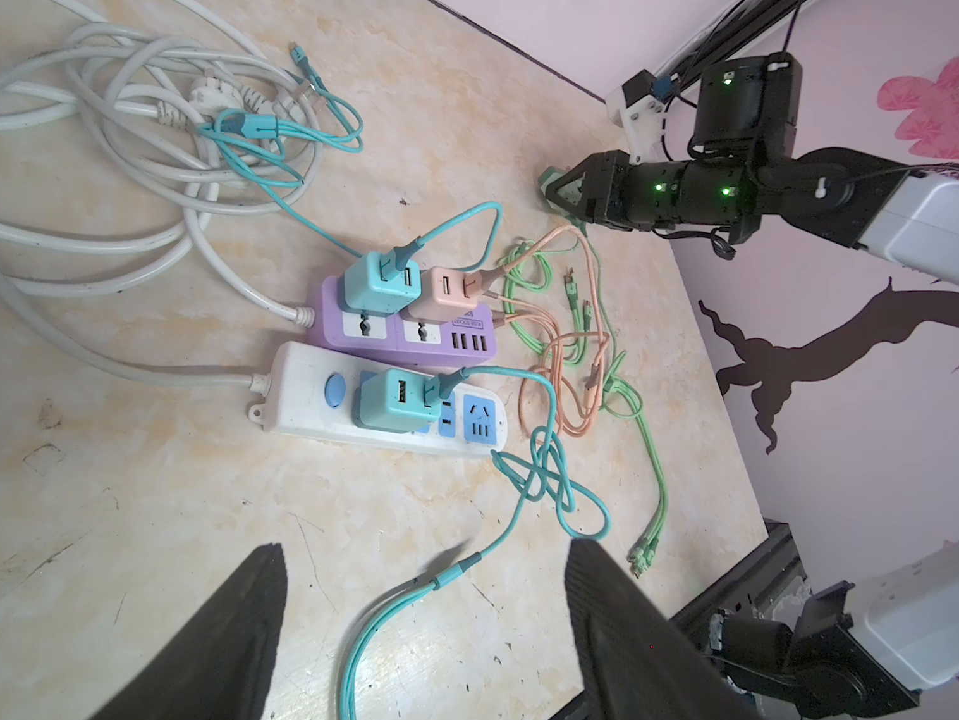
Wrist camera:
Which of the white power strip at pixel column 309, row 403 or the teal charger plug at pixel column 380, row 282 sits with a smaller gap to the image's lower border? the white power strip
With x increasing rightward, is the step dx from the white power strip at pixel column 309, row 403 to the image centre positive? yes
